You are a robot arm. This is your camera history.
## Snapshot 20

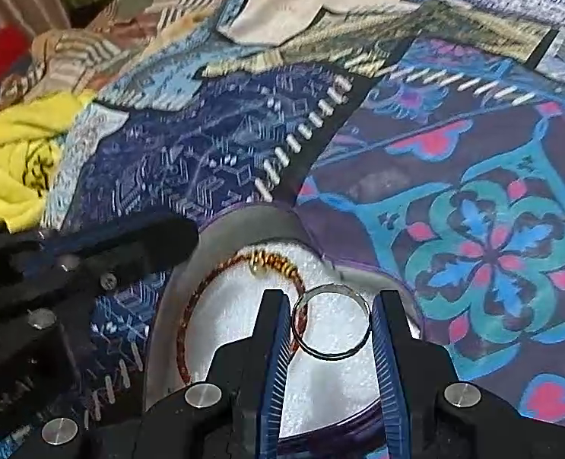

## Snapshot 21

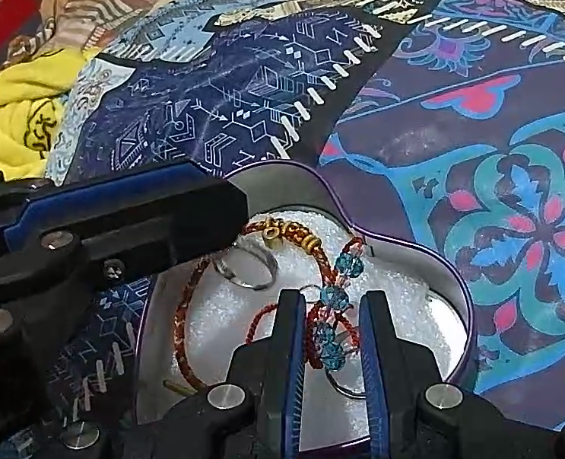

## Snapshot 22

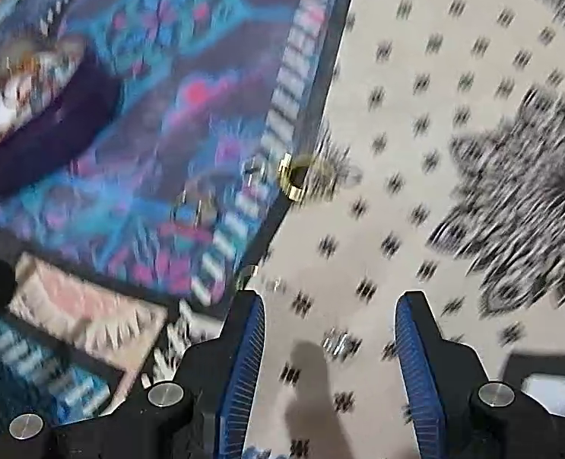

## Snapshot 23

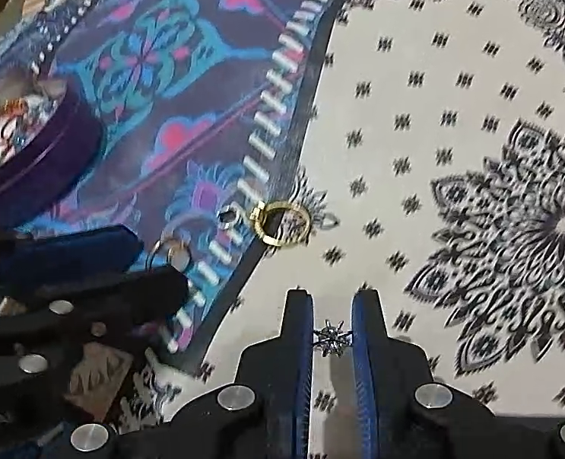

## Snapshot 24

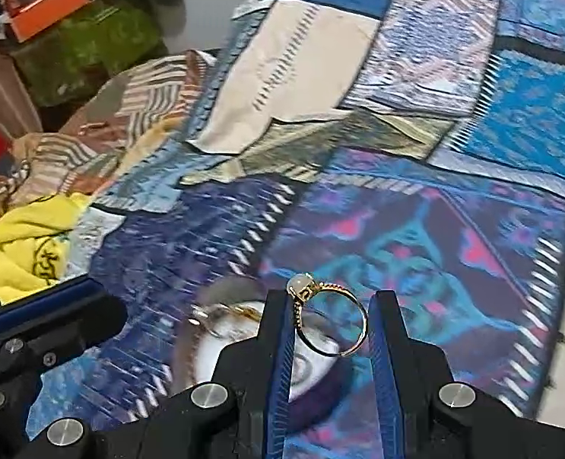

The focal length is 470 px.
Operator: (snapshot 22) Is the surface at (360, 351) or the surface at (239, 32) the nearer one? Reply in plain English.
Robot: Out of the surface at (360, 351) and the surface at (239, 32), closest to the camera is the surface at (360, 351).
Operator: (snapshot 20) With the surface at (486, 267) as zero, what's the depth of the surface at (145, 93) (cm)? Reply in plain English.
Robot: Along the optical axis, the surface at (145, 93) lies beyond the surface at (486, 267) by 20.6 centimeters.
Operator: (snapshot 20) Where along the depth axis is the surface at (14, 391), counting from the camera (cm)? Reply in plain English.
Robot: The surface at (14, 391) sits 8.2 centimeters from the camera.
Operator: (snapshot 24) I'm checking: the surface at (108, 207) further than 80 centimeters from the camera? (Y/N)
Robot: N
